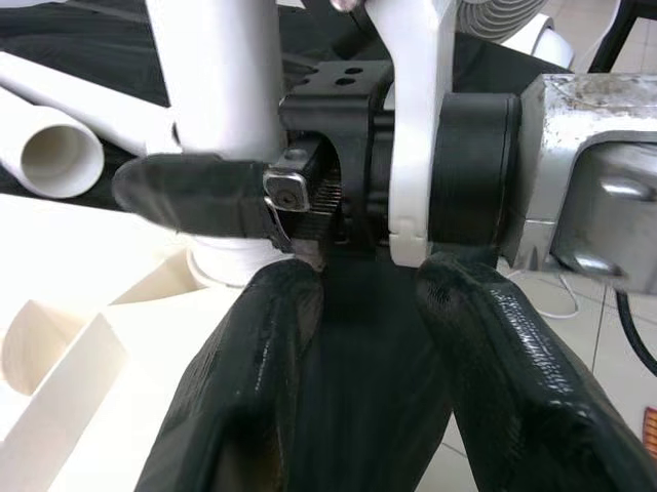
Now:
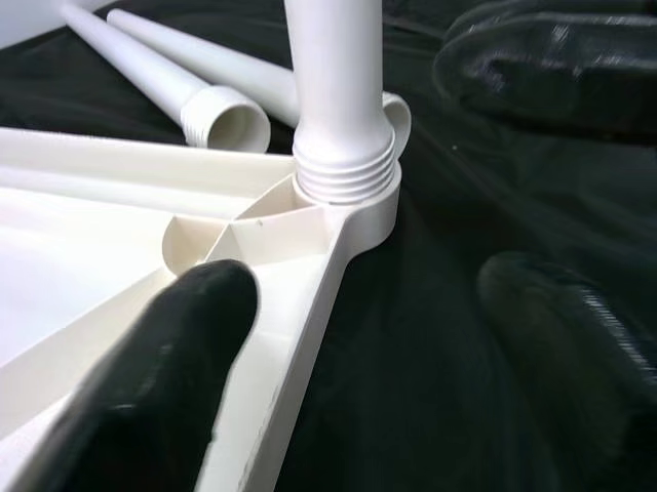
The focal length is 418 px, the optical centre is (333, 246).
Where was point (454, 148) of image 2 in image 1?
hidden
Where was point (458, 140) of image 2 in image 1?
hidden
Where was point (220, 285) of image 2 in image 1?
on the gripper
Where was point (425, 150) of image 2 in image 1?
hidden
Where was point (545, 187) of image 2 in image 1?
hidden
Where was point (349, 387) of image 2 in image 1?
hidden
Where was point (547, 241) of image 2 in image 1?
hidden
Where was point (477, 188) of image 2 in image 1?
hidden
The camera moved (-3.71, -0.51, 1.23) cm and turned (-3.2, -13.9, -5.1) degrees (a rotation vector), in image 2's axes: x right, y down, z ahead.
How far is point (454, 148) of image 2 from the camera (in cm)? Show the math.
Same point in image 1: hidden, so can't triangulate
Estimated depth ~ 28.8 cm
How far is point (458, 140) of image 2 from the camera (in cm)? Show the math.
Same point in image 1: hidden, so can't triangulate
Estimated depth ~ 29.3 cm
